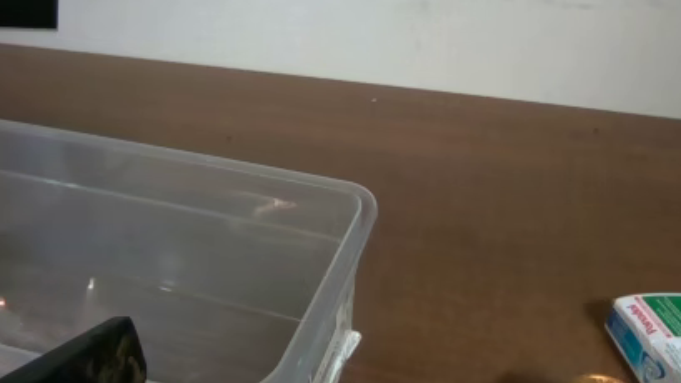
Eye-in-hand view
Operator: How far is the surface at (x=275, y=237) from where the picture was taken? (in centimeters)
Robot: 29.8 centimeters from the camera.
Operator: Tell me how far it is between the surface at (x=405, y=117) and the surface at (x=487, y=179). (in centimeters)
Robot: Roughly 13.5 centimeters in a straight line.
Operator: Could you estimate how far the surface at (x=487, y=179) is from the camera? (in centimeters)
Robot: Maybe 46.3 centimeters.
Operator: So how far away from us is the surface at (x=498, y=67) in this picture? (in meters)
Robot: Looks like 0.590 meters.
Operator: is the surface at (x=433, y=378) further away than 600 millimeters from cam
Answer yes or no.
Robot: no
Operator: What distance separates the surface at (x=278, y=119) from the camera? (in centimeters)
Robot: That's 55.5 centimeters.
